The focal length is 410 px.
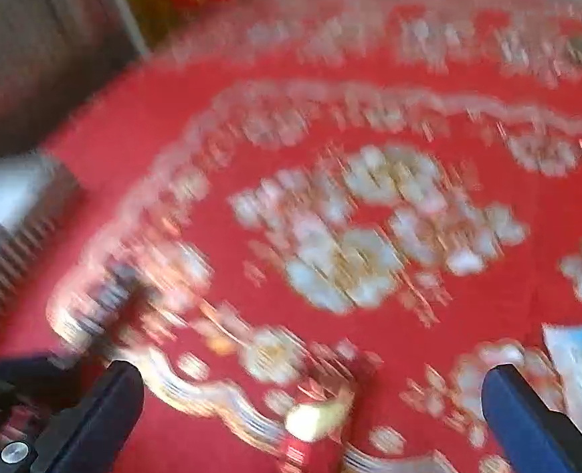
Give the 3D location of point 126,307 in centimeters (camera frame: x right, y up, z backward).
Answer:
(-9.9, -4.2, -23.2)

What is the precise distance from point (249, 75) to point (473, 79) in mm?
214

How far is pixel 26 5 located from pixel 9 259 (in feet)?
1.694

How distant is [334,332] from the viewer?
0.630 ft

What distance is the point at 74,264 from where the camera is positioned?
10.74 inches

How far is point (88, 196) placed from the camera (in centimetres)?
32.5

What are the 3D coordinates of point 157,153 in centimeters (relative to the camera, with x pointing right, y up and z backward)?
(-11.5, 7.2, -33.7)

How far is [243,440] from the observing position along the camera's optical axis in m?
0.167

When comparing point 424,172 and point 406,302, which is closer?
point 406,302

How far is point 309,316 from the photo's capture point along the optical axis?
201 mm

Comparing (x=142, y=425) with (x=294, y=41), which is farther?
(x=294, y=41)

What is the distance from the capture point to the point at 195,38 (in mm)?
525

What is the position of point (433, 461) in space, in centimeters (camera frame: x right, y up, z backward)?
(5.7, -9.0, -14.1)

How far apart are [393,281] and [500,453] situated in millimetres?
99

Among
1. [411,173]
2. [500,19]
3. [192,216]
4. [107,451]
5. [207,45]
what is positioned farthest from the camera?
[207,45]

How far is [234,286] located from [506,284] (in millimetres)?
144

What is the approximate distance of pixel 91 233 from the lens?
0.291 m

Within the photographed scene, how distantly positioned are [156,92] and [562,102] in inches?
15.94

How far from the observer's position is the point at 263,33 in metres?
0.471

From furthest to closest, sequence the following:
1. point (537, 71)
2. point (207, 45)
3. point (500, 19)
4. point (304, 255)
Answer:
point (207, 45)
point (500, 19)
point (537, 71)
point (304, 255)

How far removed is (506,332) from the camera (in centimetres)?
16.8

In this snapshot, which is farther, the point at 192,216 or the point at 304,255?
the point at 192,216

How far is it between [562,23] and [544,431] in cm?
48.6
